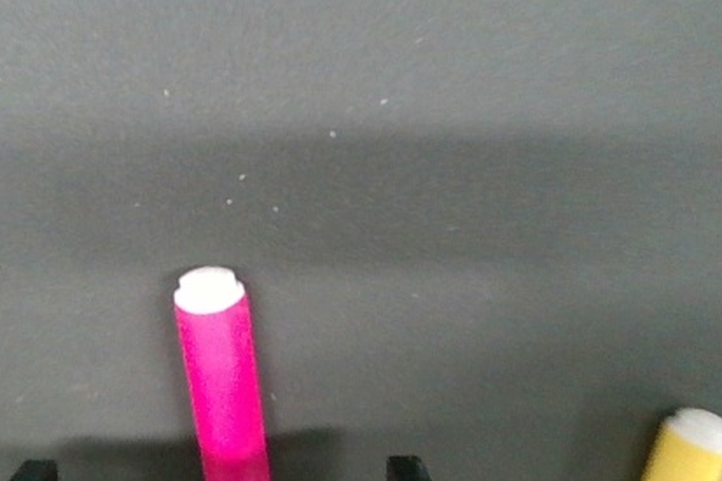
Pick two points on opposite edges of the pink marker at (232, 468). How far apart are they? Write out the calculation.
Physical span ≈ 1.6 cm
Edge pixels: (202, 473), (268, 464)
Span in the image = √((268 - 202)² + (473 - 464)²) = 67 px
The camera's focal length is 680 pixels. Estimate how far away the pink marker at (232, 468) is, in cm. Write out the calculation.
Depth = focal length · physical span / span in the image = 680 · 1.6 / 67 = 16.2 cm
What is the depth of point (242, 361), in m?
0.150
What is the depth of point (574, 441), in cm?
17.5
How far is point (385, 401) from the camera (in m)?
0.166
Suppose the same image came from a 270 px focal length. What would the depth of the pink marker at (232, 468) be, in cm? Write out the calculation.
Depth = focal length · physical span / span in the image = 270 · 1.6 / 67 = 6.4 cm
